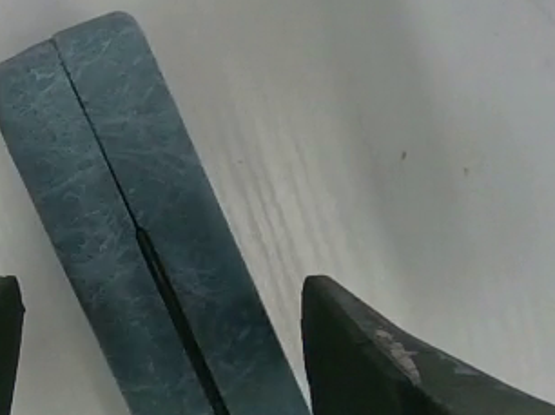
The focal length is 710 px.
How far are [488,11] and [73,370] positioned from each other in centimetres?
16.5

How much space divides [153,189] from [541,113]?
5.67 inches

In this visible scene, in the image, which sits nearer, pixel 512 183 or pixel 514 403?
pixel 514 403

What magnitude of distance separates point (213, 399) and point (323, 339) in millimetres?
30

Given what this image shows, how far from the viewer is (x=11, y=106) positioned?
0.436 feet

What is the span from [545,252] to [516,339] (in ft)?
0.095

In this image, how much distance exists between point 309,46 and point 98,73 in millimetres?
91

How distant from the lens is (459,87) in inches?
8.88

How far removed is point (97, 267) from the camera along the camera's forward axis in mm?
137

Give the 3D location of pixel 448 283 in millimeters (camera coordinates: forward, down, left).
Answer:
(229, 23, -52)

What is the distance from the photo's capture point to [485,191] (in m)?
0.230

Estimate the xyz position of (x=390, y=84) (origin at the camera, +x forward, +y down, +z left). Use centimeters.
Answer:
(22.0, -3.7, -3.3)

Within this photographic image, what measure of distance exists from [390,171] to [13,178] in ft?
0.367

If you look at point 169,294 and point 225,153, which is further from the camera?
point 225,153

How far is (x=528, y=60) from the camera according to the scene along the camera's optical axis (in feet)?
0.758

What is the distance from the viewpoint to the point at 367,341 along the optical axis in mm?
107

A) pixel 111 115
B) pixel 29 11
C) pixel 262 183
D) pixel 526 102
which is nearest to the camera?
pixel 111 115

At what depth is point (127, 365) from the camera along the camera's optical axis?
14.0 centimetres

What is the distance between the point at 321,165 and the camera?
0.215m

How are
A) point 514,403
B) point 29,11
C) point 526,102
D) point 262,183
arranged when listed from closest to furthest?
1. point 514,403
2. point 29,11
3. point 262,183
4. point 526,102

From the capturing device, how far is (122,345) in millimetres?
140

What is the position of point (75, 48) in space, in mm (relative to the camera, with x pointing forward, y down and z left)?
(134, -31, 40)

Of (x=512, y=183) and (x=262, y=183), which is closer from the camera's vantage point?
(x=262, y=183)
